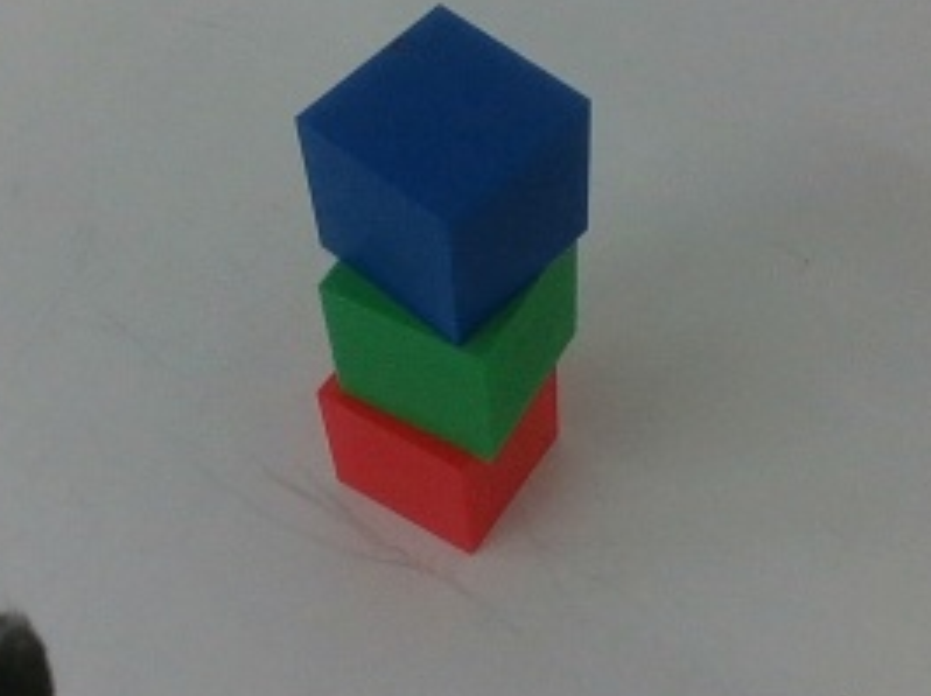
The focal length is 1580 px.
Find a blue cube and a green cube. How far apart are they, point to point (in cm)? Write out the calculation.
Blue cube: pixel (446, 138), depth ≈ 36.5 cm
Green cube: pixel (432, 382), depth ≈ 41.7 cm
Offset in the image plane ≈ 5.9 cm
Depth offset = 41.7 - 36.5 = 5.2 cm
Straight-line distance = sqrt(offset in the image plane^2 + depth offset^2) = sqrt(5.9^2 + 5.2^2) = 7.9 cm
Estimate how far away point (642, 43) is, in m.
0.580
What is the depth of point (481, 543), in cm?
47.6
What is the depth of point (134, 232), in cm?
54.6
